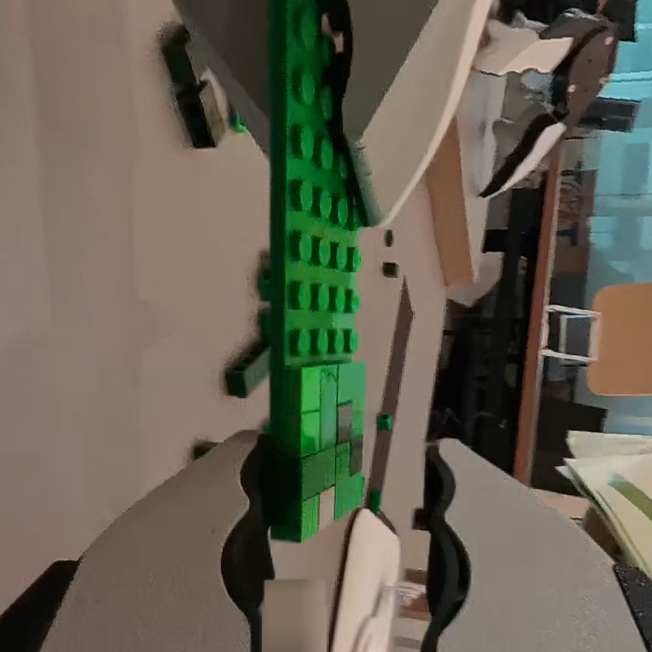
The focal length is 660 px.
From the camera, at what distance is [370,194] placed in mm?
136

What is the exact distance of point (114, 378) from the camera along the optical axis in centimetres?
18.9

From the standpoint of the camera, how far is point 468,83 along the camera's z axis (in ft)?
1.913

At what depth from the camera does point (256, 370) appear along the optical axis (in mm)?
262

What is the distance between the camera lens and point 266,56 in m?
0.130

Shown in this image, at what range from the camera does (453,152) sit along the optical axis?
0.559 meters

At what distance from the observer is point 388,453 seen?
505 mm

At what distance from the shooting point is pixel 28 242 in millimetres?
162

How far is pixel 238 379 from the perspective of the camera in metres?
0.251

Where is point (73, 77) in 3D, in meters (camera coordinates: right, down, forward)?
(-0.060, -0.055, 0.181)
